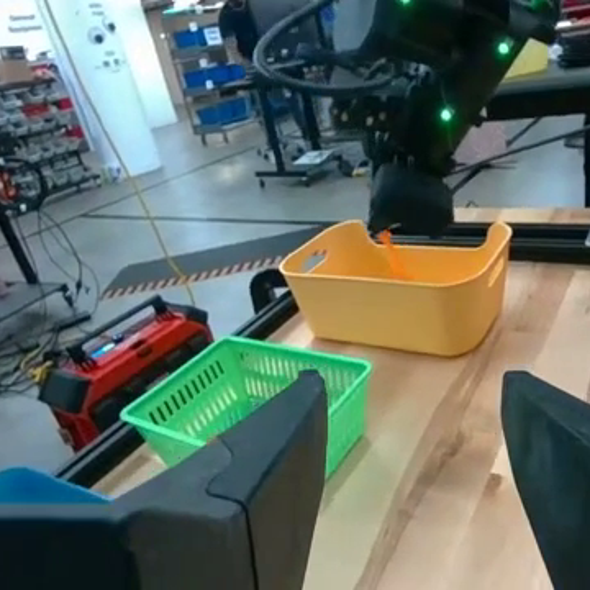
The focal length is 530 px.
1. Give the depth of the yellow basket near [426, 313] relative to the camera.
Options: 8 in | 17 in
17 in
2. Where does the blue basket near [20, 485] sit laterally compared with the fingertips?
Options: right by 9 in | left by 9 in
left by 9 in
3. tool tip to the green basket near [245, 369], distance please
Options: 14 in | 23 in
14 in
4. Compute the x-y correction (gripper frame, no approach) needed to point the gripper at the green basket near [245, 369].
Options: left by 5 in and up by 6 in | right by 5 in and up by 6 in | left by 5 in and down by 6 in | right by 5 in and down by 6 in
left by 5 in and down by 6 in
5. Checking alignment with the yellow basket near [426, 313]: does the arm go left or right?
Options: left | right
right
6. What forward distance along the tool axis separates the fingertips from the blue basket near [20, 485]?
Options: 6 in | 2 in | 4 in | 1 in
6 in
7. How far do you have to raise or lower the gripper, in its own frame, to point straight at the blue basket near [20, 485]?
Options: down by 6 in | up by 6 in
down by 6 in
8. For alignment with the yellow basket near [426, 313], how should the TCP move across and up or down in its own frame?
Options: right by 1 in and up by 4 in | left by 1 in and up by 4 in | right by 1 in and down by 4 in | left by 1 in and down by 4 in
right by 1 in and down by 4 in
